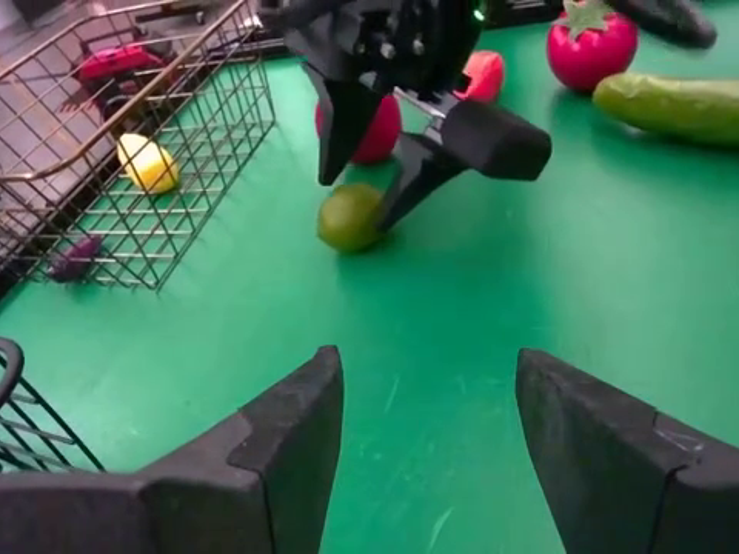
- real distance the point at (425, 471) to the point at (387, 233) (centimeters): 18
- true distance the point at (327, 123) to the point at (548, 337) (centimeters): 19
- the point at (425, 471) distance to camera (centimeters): 23
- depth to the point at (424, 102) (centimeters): 27
